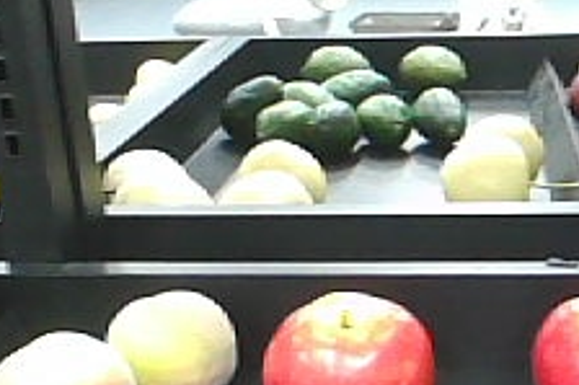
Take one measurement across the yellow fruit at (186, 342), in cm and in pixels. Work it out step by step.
True span ≈ 7.0 cm
Opposite edges: (132, 371), (228, 321)
Span in the image = sqrt((228 - 132)^2 + (371 - 321)^2) = 108 px
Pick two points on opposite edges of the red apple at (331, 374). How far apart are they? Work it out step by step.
True span ≈ 9.7 cm
Opposite edges: (264, 374), (435, 374)
Span in the image = 435 - 264 = 171 px
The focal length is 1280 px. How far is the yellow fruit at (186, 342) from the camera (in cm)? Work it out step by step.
Distance from the camera = focal length * true span / span in the image = 1280 * 7.0 / 108 = 83.0 cm
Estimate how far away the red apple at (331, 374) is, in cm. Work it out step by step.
Distance from the camera = focal length * true span / span in the image = 1280 * 9.7 / 171 = 72.6 cm
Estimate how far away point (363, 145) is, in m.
1.370
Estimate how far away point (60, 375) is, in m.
0.710
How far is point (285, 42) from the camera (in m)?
1.590
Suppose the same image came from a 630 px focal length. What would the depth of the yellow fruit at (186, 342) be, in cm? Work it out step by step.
Distance from the camera = focal length * true span / span in the image = 630 * 7.0 / 108 = 40.8 cm
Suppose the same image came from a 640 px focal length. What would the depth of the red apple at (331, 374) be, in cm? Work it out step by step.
Distance from the camera = focal length * true span / span in the image = 640 * 9.7 / 171 = 36.3 cm
